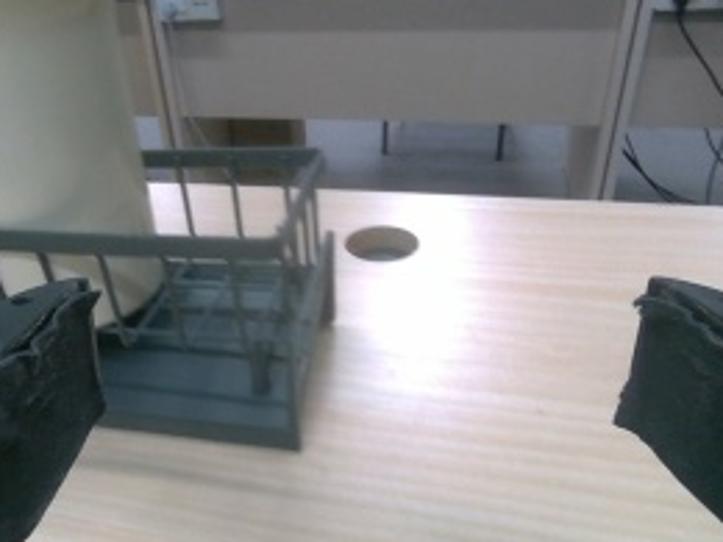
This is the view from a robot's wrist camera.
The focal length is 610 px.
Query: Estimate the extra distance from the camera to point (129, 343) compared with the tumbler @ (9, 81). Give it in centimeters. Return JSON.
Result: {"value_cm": 8.5}
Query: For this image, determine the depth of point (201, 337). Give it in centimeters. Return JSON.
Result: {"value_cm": 29.4}
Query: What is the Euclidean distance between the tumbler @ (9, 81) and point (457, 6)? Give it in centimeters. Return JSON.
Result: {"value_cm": 141.1}
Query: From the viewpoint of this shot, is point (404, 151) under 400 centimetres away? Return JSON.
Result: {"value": true}
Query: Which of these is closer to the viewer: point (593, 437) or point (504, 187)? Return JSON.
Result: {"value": "point (593, 437)"}
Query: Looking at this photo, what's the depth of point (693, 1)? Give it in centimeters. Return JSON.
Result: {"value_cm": 135.0}
